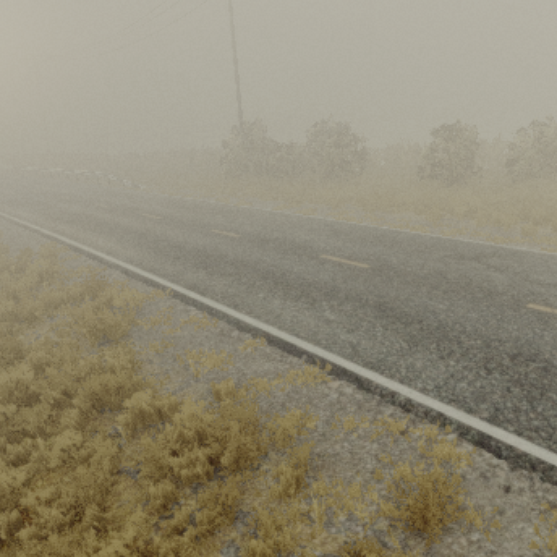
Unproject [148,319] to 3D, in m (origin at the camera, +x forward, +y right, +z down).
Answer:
(11.76, -2.89, 0.92)

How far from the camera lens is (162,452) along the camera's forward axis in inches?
259

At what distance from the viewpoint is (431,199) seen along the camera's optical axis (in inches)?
757

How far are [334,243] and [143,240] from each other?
281 inches

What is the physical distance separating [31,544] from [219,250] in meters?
11.0

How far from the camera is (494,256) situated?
12.5 meters

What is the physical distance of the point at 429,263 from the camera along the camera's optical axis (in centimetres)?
1244

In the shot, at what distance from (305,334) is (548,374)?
4.15 m

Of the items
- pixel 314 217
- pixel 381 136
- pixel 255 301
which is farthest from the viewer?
pixel 381 136

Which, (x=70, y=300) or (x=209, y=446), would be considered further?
(x=70, y=300)

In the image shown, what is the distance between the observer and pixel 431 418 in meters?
6.89

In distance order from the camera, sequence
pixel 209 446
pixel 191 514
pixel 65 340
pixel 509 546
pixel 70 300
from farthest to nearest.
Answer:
pixel 70 300 → pixel 65 340 → pixel 209 446 → pixel 191 514 → pixel 509 546

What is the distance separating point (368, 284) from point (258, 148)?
21.5 m

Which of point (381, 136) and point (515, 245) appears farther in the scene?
point (381, 136)

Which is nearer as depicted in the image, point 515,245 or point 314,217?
point 515,245

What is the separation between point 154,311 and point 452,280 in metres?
6.78

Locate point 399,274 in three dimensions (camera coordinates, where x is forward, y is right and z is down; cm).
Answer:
(1187, 281, -10)

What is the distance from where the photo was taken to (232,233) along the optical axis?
17628mm

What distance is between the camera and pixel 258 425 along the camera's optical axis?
7.37m

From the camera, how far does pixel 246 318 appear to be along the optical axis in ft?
35.3

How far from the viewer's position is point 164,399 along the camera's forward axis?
25.3 ft

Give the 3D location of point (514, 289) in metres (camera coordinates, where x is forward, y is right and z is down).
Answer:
(10.28, 4.80, 0.21)
